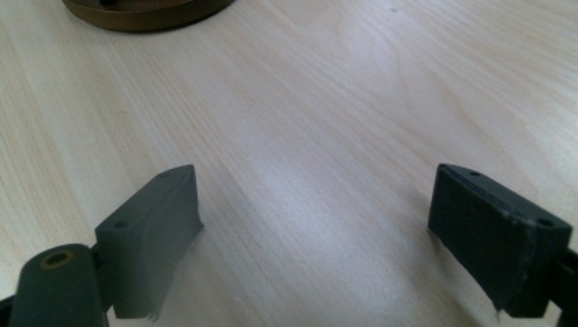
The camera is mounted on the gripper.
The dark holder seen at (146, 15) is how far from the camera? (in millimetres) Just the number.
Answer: 142
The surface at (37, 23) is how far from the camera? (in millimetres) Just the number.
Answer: 156
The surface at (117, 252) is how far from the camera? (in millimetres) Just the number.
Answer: 59
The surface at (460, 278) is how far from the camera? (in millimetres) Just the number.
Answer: 93
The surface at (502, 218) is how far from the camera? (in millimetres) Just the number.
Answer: 63
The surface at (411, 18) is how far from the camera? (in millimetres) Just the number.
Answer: 155
